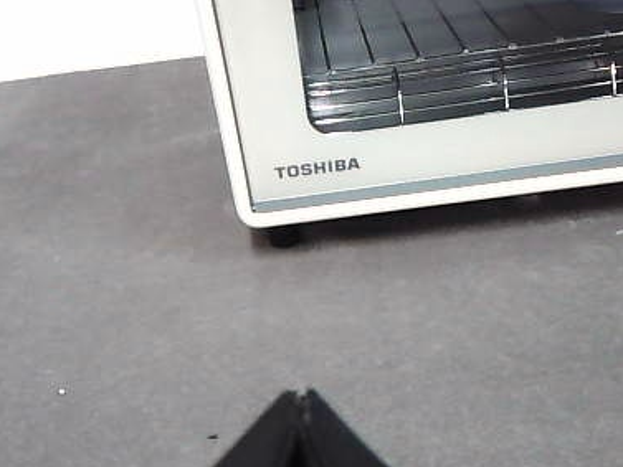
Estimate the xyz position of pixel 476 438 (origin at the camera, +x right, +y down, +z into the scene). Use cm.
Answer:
(6.1, 7.5, 27.4)

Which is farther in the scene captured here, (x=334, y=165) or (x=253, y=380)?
(x=334, y=165)

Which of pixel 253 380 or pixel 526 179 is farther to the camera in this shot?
pixel 526 179

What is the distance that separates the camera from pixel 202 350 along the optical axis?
33.6 centimetres

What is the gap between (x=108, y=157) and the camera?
53.7 cm

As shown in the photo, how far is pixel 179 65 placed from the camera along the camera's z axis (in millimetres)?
702

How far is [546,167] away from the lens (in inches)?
14.48

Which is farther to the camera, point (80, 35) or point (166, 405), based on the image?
point (80, 35)

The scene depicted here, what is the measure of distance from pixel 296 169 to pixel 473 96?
0.089 m

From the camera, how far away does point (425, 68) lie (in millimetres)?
345

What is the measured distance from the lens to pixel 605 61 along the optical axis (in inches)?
13.67

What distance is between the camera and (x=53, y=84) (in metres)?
0.697

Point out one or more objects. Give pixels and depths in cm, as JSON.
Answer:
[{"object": "oven", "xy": [501, 65], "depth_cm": 34.6}]

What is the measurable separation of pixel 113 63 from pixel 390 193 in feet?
1.469

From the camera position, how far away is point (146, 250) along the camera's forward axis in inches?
16.45

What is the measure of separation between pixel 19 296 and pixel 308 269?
0.153m

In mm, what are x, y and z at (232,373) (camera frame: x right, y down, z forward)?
(-34, 61, 320)

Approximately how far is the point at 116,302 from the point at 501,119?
0.684 ft
